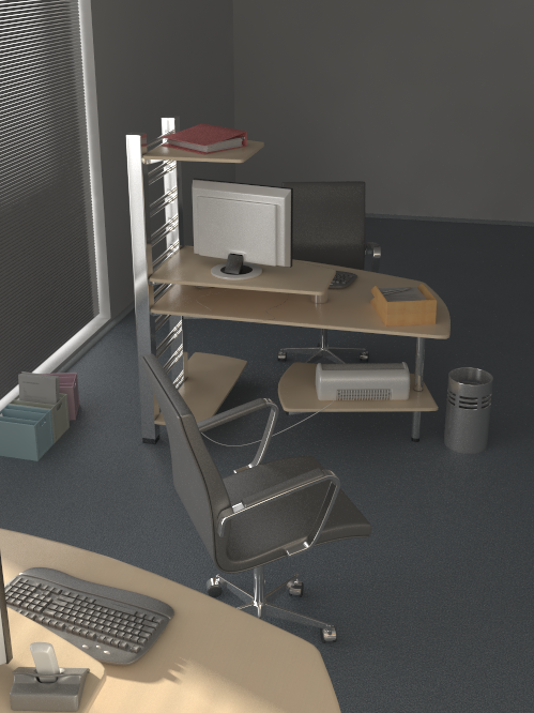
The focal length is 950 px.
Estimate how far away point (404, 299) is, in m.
4.347
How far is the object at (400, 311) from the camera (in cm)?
439.6
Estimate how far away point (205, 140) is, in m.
4.409
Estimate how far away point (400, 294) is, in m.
4.378
